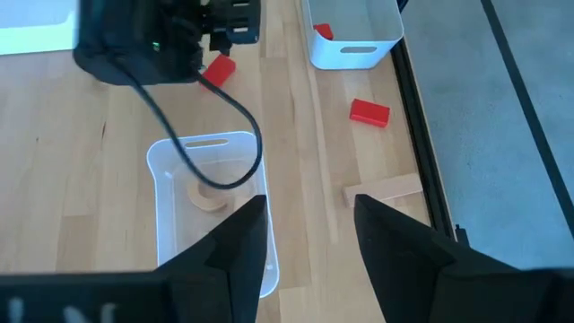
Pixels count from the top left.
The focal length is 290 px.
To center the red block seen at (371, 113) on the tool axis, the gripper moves 5.0 inches to the right and 1.6 inches down.
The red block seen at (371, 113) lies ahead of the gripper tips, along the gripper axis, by 14.8 inches.
